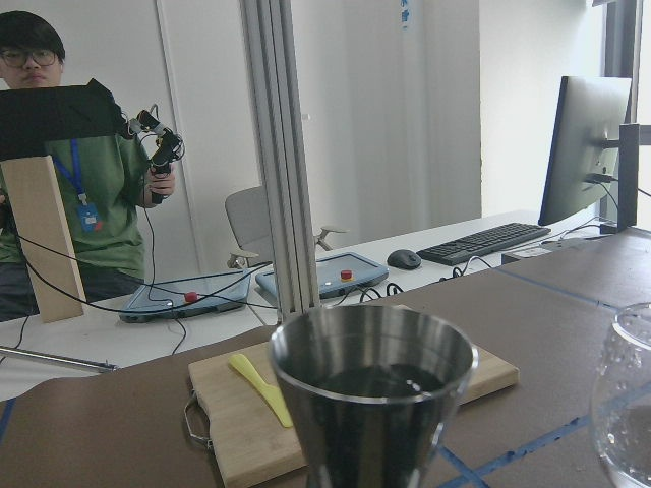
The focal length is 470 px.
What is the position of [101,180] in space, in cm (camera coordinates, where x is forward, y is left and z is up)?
(148.6, 70.7, 20.9)

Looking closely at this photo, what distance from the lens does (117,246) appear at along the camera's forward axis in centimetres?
152.9

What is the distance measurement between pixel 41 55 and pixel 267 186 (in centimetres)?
116.2

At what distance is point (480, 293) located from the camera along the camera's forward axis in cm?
79.7

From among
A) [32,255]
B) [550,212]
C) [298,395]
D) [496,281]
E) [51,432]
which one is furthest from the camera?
[32,255]

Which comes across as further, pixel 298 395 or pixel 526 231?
pixel 526 231

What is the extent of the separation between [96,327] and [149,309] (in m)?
0.129

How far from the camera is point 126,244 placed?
61.37 inches

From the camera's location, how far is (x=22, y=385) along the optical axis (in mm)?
852

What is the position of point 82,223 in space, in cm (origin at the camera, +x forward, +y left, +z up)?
(144.5, 74.4, 7.2)

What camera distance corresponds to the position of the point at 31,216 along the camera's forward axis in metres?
1.101

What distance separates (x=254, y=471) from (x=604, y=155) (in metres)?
1.165

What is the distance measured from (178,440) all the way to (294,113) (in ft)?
1.432

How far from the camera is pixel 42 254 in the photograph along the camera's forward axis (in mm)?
1122

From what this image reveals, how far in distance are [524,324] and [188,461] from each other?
47.4cm

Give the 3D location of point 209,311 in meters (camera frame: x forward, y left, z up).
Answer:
(1.099, 0.272, -0.151)

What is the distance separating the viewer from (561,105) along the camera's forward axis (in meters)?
0.979

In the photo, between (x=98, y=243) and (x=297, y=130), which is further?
(x=98, y=243)

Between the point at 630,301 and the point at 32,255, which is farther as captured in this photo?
the point at 32,255

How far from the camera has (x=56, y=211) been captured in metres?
1.120

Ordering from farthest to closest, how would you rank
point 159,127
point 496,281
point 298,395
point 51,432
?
point 159,127, point 496,281, point 51,432, point 298,395

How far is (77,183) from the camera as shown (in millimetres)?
1444

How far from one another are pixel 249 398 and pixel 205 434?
6.0 centimetres
